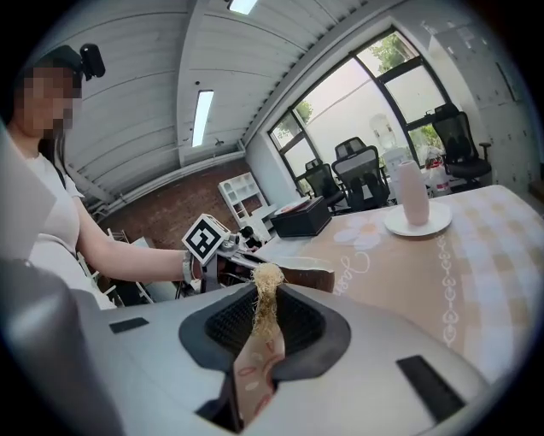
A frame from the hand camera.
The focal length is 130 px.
| measured depth of point (x=301, y=332) | 66 millimeters |
| camera-to-point (x=231, y=296) distance | 77 millimeters |
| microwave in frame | no |
